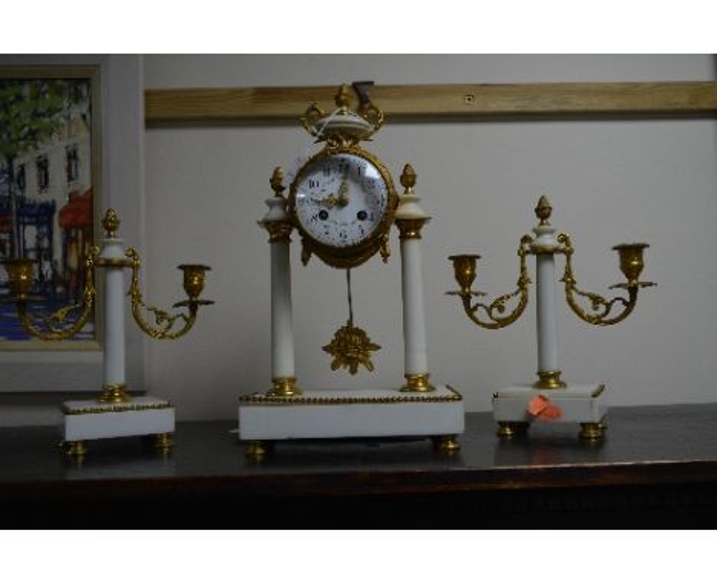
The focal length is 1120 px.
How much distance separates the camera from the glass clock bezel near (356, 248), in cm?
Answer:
About 105.2 cm.
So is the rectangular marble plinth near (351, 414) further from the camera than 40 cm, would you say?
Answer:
Yes
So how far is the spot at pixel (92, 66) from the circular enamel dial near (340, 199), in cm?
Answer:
40.4 cm
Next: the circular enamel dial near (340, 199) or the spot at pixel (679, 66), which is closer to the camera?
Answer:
The circular enamel dial near (340, 199), it seems.
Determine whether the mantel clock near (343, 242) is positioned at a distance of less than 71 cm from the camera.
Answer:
No
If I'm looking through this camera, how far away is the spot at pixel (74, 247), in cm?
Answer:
Looks like 127.7 cm.
